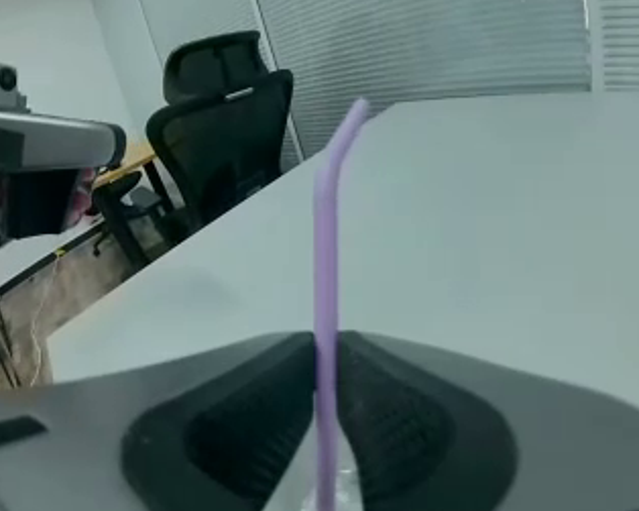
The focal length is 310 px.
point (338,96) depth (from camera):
39 in.
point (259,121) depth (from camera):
35 in.
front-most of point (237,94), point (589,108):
Point (589,108).
